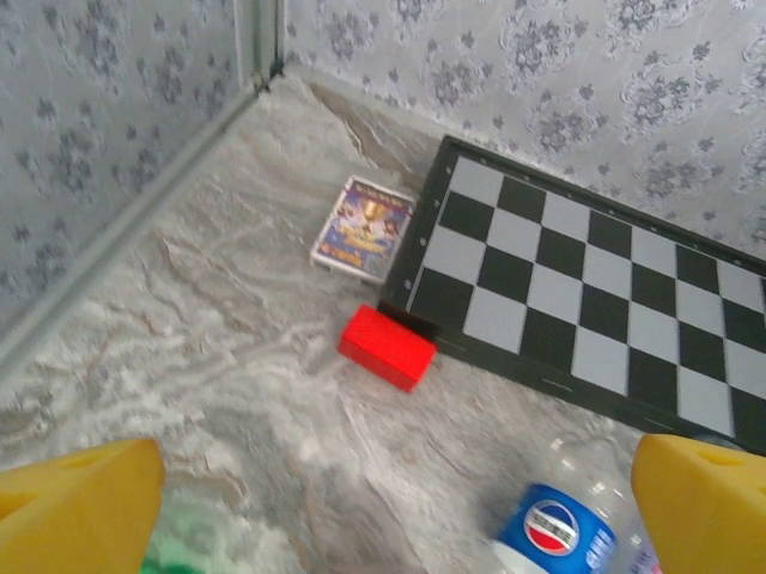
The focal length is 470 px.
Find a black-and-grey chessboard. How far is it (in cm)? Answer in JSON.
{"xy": [599, 300], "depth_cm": 35.2}
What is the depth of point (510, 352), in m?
0.316
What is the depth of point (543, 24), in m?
0.388
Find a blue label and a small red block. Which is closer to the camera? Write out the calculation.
Blue label: at (553, 531), depth ≈ 25.1 cm
Small red block: at (385, 346), depth ≈ 31.2 cm
Comparison: 25.1 < 31.2
Closer: blue label
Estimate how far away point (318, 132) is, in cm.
43.8
